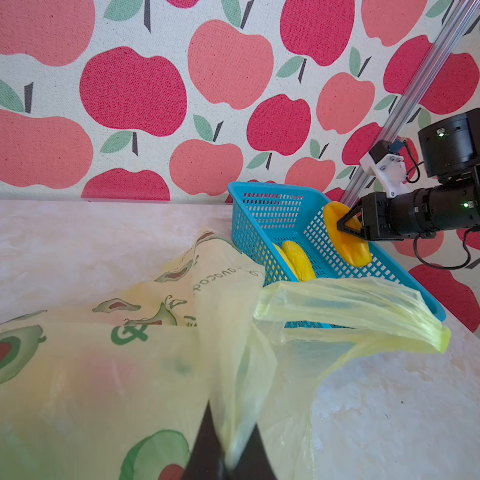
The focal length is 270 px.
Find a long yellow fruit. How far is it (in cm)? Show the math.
Location: (352, 247)
Edges: (329, 203), (361, 266)
Size in the image = sqrt((361 - 329)^2 + (266 - 203)^2) = 71 px
True size: about 10.6 cm
Distance = focal length * true size / size in the image = 270 * 10.6 / 71 = 40.3 cm
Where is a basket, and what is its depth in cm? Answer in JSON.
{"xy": [278, 212], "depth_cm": 60.9}
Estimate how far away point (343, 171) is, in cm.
83.8
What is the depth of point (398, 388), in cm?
41.4
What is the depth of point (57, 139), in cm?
46.9
